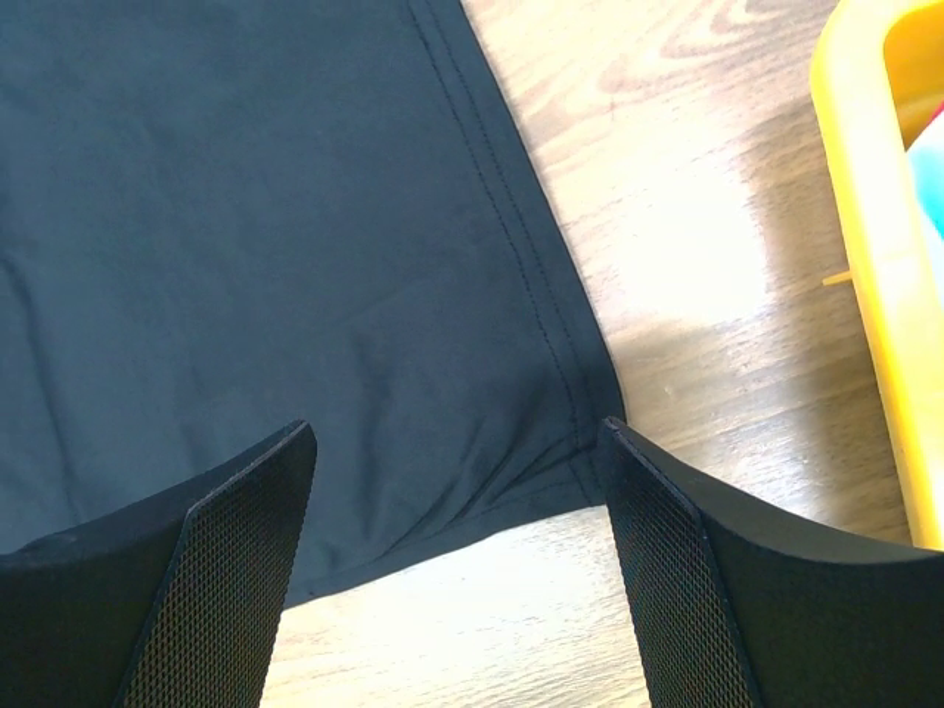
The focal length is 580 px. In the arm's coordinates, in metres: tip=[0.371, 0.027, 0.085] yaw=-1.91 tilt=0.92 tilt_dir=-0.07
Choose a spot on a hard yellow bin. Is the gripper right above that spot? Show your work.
Hard yellow bin: at (876, 73)
Spot straight below the gripper: (521, 409)
Gap right in the picture ~ 0.096 m
Gap up in the picture ~ 0.079 m
Picture right, in the arm's axes = (cos(yaw), sin(yaw)) = (cos(-1.91), sin(-1.91)) = (-0.333, -0.943)
Picture up, in the arm's axes = (-sin(yaw), cos(yaw)) = (0.943, -0.333)
Move = gap right * picture right + gap up * picture up = 0.096 * (-0.333, -0.943) + 0.079 * (0.943, -0.333) = (0.043, -0.117) m
Target = tip + move = (0.371, 0.027) + (0.043, -0.117) = (0.414, -0.090) m
Length of the move = sqrt(0.043**2 + (-0.117)**2) = 0.125 m
Lined up (within 0.02 m)? 0.125 >= 0.02, so no
